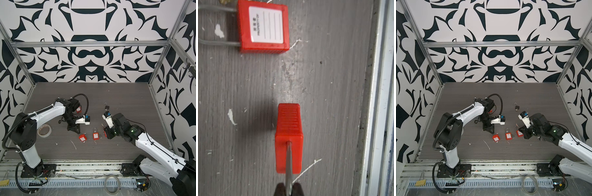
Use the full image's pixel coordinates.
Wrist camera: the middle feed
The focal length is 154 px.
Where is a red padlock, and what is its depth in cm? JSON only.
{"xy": [288, 137], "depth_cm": 10.7}
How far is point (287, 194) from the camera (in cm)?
8.2
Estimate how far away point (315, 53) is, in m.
0.183
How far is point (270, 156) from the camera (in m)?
0.173
